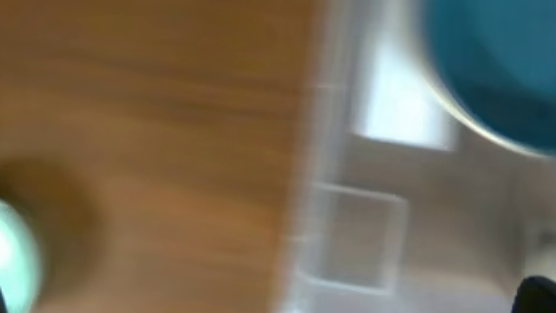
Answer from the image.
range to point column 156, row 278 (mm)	406
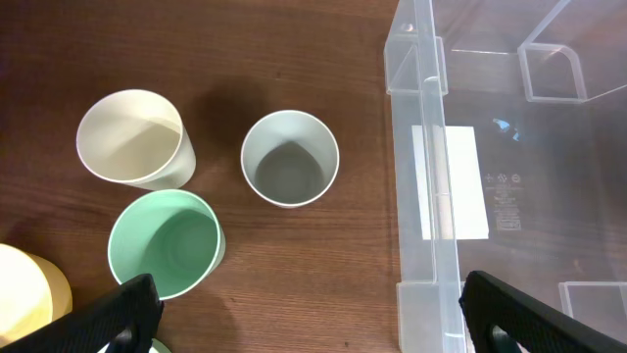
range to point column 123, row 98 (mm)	253
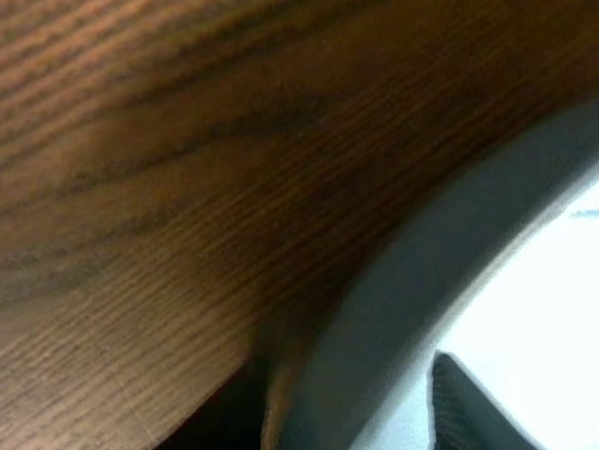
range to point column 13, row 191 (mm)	74
